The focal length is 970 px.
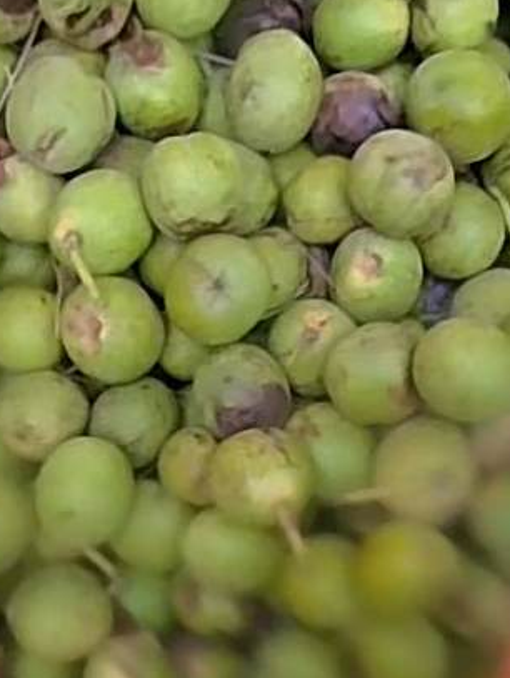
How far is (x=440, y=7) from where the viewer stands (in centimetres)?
46.4

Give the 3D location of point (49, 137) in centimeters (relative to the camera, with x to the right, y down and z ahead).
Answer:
(-9.0, -8.8, 43.5)

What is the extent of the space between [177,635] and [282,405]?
0.410 feet

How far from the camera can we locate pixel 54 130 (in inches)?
17.06

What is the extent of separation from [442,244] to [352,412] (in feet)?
0.324

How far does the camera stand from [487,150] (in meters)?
0.459

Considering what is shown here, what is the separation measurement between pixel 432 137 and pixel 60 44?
183mm

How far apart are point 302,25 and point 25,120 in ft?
0.497

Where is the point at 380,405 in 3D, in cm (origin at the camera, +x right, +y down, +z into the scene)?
(5.4, 2.9, 41.4)

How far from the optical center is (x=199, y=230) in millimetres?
434

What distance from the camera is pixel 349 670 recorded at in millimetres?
430

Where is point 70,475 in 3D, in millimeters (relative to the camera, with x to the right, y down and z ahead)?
(-80, 59, 417)

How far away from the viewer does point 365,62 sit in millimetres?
477

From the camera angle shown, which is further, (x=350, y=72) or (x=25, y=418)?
(x=350, y=72)

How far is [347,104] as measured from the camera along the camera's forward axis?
468mm

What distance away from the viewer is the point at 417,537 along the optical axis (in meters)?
0.407

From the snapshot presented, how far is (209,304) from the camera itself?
0.421 m

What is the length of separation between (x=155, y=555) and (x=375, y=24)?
27.0 centimetres

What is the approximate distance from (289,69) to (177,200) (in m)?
0.087

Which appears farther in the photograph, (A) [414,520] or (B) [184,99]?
(B) [184,99]
